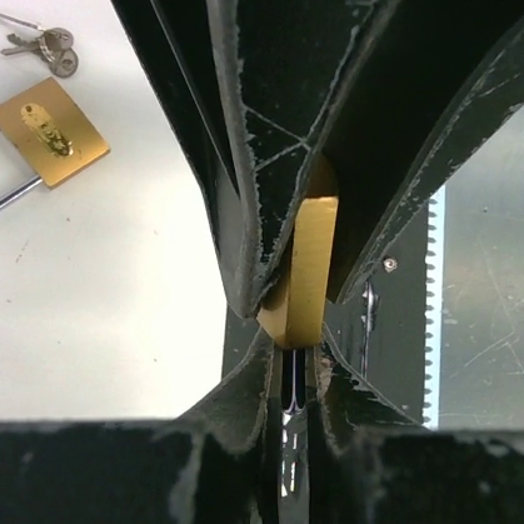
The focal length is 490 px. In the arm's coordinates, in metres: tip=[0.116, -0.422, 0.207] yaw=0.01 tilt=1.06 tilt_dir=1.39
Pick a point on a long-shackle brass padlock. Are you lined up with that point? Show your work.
Long-shackle brass padlock: pixel (40, 120)
Going straight down, the gripper lands at: (207, 333)
Offset right in the image ≈ -0.107 m
Offset up in the image ≈ 0.126 m
Image right, in the arm's axes = (cos(yaw), sin(yaw)) = (cos(0.01), sin(0.01)) = (1.000, 0.010)
Image up, in the arm's axes = (-sin(yaw), cos(yaw)) = (-0.010, 1.000)
Move = offset right × image right + offset up × image up = -0.107 × (1.000, 0.010) + 0.126 × (-0.010, 1.000) = (-0.108, 0.125) m
Target = tip + move = (0.116, -0.422) + (-0.108, 0.125) = (0.008, -0.297) m
Length of the move = √((-0.108)² + 0.125²) = 0.165 m
Lined up (within 0.02 m)? 0.165 ≥ 0.02, so no
